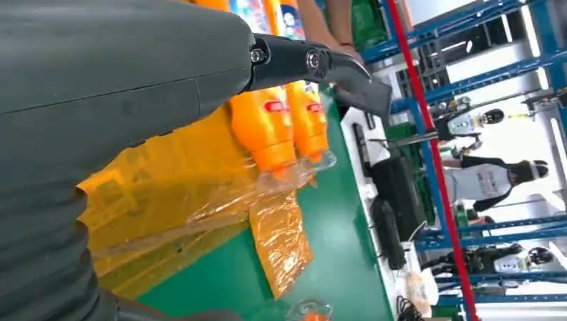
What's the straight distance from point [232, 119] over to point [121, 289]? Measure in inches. The distance is about 8.6 inches.
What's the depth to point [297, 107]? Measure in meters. About 0.445 meters from the camera.
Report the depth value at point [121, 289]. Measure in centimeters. About 23.6 centimeters from the camera.
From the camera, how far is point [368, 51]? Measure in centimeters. 221.2 centimeters.
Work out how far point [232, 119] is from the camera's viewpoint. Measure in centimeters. Estimated at 38.3 centimeters.
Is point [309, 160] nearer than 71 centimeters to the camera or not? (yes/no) yes
